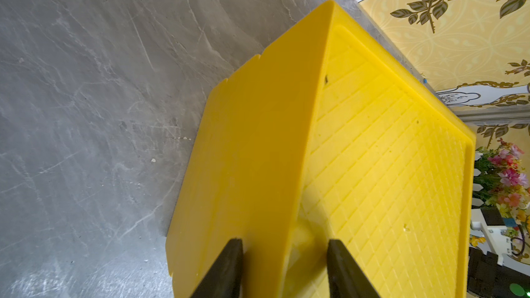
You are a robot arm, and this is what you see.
Quick one: lateral offset from the jaws to the yellow box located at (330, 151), in millimetres?
Answer: Right: 23mm
How far forward until the jaws are level with the yellow box, in millimetres?
Answer: Around 22mm
